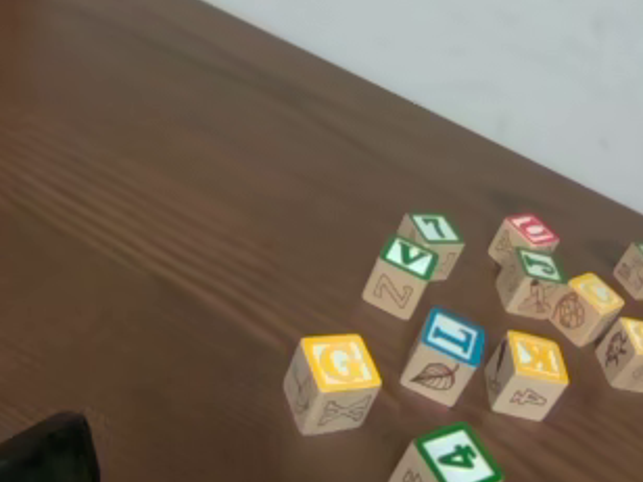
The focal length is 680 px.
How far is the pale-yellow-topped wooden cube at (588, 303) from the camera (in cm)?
42.5
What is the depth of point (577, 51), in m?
0.577
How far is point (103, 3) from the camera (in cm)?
56.3
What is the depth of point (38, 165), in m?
0.369
